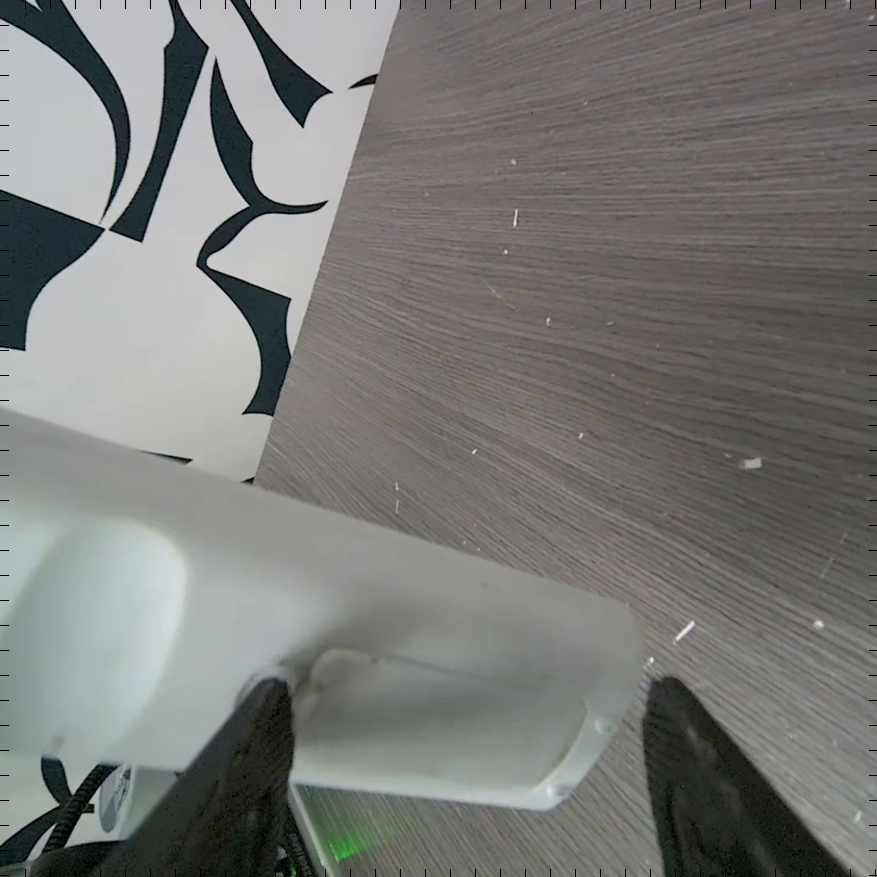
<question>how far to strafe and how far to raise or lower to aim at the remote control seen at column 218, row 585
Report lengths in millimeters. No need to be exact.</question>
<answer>Left by 37 millimeters, up by 21 millimeters</answer>
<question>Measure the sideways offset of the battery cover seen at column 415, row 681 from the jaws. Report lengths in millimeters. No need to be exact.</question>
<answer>Left by 9 millimeters</answer>
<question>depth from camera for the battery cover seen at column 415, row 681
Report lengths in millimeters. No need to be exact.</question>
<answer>103 millimeters</answer>
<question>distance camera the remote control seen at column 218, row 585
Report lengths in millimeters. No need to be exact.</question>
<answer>88 millimeters</answer>
